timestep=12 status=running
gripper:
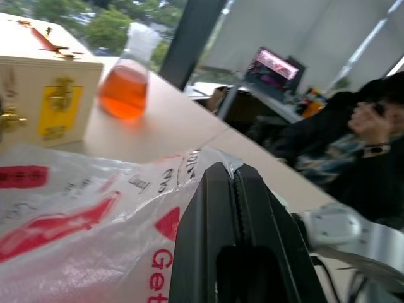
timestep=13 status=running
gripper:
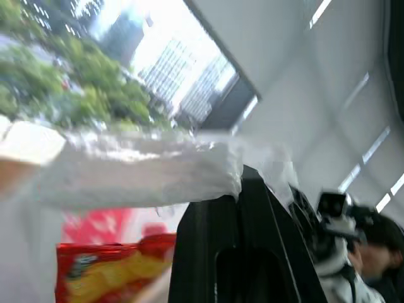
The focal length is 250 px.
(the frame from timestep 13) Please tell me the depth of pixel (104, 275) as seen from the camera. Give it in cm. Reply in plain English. The camera is 17.7 centimeters from pixel (104, 275).
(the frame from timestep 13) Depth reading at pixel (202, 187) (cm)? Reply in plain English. It's roughly 7.1 centimeters from the lens.
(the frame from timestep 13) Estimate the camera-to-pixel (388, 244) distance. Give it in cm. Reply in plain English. 109.3 centimeters, roughly.
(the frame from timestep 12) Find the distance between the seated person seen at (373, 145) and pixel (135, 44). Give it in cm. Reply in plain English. The distance is about 83.8 centimeters.
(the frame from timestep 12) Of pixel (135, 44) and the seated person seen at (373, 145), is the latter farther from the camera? Yes
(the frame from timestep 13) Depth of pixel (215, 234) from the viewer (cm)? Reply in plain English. The camera is 6.1 centimeters from pixel (215, 234).
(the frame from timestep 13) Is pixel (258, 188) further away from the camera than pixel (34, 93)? No
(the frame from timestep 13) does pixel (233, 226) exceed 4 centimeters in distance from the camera Yes
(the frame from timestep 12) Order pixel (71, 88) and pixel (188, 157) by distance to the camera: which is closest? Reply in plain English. Pixel (188, 157) is closer.
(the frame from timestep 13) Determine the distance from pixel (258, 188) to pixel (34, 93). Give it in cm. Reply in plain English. Just about 101.5 centimeters.
